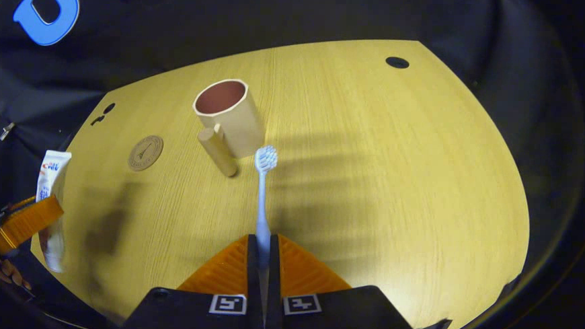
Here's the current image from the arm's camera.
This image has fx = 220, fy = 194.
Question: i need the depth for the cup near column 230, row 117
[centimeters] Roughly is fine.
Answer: 25cm

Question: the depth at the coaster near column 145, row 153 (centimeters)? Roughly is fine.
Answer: 36cm

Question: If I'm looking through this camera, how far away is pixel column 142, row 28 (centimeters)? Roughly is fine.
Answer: 33cm

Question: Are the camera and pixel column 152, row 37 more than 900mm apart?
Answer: No

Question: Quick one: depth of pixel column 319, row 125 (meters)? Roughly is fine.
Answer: 0.33m

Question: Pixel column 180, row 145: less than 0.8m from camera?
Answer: Yes

